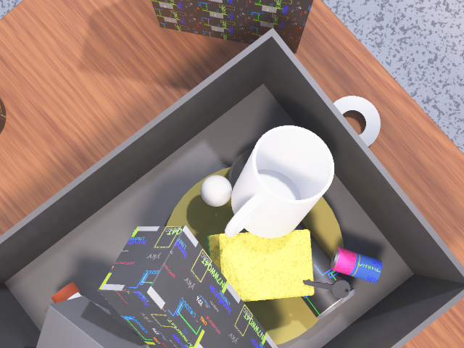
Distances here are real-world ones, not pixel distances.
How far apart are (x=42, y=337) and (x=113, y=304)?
97 mm

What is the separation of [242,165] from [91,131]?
0.192 m

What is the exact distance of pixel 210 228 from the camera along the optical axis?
2.984ft

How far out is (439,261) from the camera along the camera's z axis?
29.01 inches

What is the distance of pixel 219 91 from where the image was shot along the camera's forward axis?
0.777 m

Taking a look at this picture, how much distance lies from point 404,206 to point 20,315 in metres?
0.456

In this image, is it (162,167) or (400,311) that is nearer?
(400,311)

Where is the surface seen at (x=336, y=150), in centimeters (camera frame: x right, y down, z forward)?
(11.0, -2.5, 81.1)

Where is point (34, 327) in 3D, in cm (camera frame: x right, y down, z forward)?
(-23.0, 17.8, 89.5)

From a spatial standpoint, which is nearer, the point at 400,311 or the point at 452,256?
the point at 452,256

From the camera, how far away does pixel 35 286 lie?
90.9 cm

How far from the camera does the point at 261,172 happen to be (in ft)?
2.666

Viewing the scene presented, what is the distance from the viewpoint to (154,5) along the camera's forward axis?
0.849 metres

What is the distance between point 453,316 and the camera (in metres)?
0.906

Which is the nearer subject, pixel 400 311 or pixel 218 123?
pixel 400 311

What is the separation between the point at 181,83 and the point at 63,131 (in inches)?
6.05

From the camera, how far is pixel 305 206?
2.331 ft
